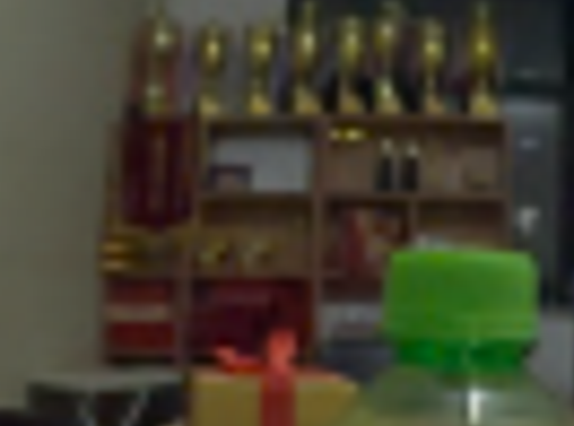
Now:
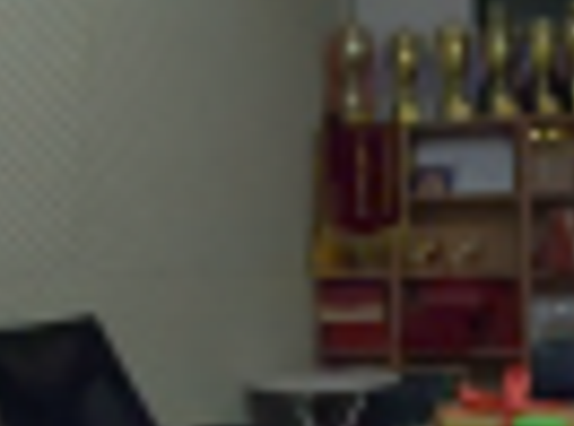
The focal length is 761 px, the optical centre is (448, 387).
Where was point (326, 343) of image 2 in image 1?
[111, 341]
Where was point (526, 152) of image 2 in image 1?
[325, 151]
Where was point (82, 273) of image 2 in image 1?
out of view
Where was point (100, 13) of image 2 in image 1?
out of view
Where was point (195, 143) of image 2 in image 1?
out of view
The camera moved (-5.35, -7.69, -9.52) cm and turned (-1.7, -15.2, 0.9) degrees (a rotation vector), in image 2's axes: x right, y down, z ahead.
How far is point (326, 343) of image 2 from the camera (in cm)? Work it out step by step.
Match in image 1: (111, 341)
Lens distortion: too large to triangulate
Estimated depth ≈ 360.7 cm
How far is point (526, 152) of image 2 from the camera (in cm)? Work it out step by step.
Match in image 1: (325, 151)
Lens distortion: too large to triangulate
Estimated depth ≈ 334.1 cm
